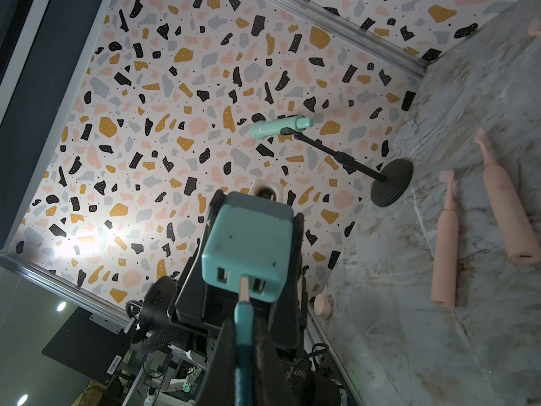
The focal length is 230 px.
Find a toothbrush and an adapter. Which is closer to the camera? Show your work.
Toothbrush: pixel (444, 246), depth: about 32.1 cm
Adapter: pixel (247, 252), depth: about 10.3 cm
Depths: 10.3 < 32.1
Closer: adapter
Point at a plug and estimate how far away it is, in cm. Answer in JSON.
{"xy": [244, 291], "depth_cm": 9.7}
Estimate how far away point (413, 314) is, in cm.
34.5
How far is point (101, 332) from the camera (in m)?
0.795
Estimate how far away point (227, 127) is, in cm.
70.9
